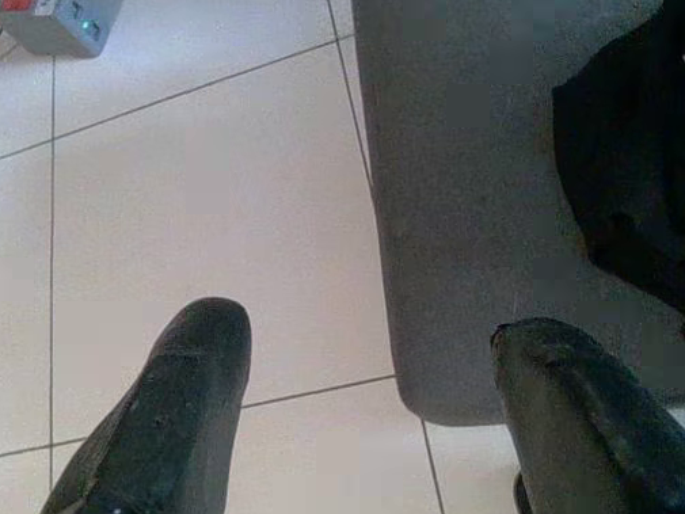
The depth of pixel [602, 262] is 14.0 inches.
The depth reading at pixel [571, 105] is 14.7 inches.
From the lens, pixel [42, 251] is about 38.4 inches away.
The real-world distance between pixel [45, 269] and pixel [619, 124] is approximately 37.2 inches.
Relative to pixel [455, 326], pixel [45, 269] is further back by 22.7 inches.
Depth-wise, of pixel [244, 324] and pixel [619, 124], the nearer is pixel [244, 324].
